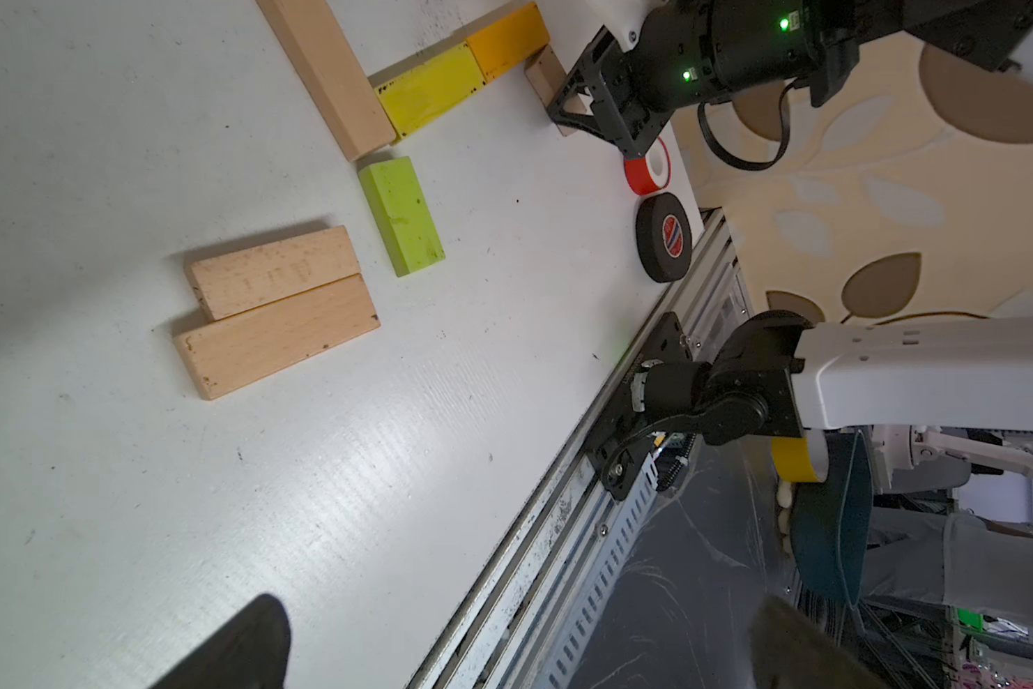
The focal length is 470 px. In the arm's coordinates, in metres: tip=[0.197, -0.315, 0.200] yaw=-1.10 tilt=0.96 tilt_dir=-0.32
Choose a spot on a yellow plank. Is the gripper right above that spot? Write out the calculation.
Yellow plank: pixel (422, 93)
Going straight down, the gripper lands at: (249, 514)
Error right in the picture ≈ 0.072 m
Error up in the picture ≈ 0.227 m
Picture right, in the arm's axes = (cos(yaw), sin(yaw)) = (cos(-1.10), sin(-1.10)) = (0.454, -0.891)
Picture up, in the arm's axes = (-sin(yaw), cos(yaw)) = (0.891, 0.454)
Move = error right × picture right + error up × picture up = 0.072 × (0.454, -0.891) + 0.227 × (0.891, 0.454) = (0.235, 0.039) m
Target = tip + move = (0.197, -0.315) + (0.235, 0.039) = (0.432, -0.276) m
Distance to move = √(0.235² + 0.039²) = 0.238 m
Lined up (within 0.02 m)? 0.238 ≥ 0.02, so no
